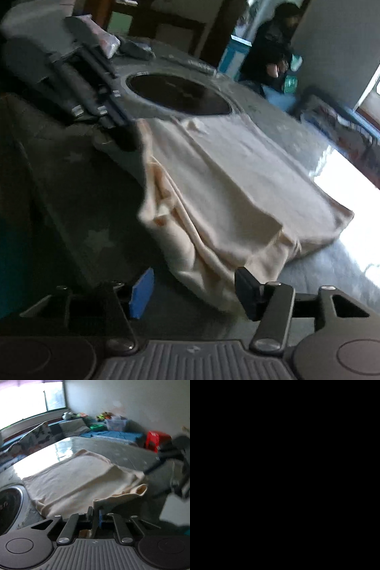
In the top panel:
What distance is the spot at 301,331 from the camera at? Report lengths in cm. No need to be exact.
19 centimetres.
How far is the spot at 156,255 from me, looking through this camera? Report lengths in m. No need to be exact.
0.20 metres.
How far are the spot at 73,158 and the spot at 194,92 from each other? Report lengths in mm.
367 millimetres.
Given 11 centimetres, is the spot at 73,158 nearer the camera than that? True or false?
False.
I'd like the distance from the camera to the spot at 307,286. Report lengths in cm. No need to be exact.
23 centimetres.
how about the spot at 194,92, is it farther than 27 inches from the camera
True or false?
False.
